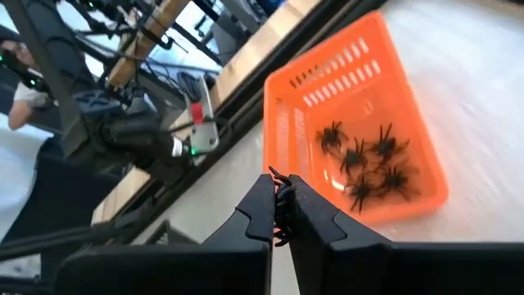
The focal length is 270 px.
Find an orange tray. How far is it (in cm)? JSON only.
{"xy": [342, 85], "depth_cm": 25.3}
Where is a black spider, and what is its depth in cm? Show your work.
Position in the image: (332, 136)
Edges: (320, 141), (341, 132)
Span in the image = √((341 - 320)² + (141 - 132)²) = 23 px
Actual span ≈ 2.1 cm
Distance from the camera = focal length × actual span / span in the image = 270 × 2.1 / 23 = 24.7 cm
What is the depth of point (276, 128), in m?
0.240
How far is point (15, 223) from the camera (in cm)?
203.0
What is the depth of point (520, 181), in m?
0.153
